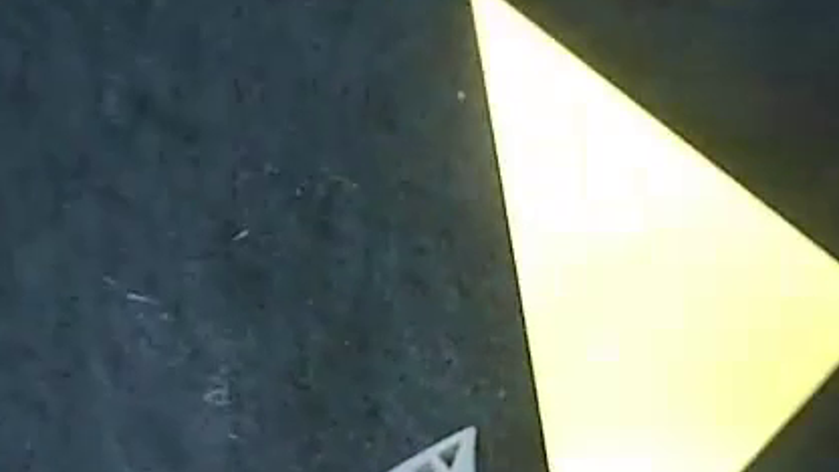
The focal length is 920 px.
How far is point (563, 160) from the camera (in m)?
0.120
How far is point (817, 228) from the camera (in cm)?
12.4
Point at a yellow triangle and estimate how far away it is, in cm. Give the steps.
Position in the image: (646, 351)
Edges: (524, 312), (836, 261)
Size in the image = sqrt((836 - 524)^2 + (312 - 261)^2) = 316 px
Actual size: about 4.3 cm
Distance = focal length * actual size / size in the image = 920 * 4.3 / 316 = 12.5 cm
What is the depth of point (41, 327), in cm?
13.1
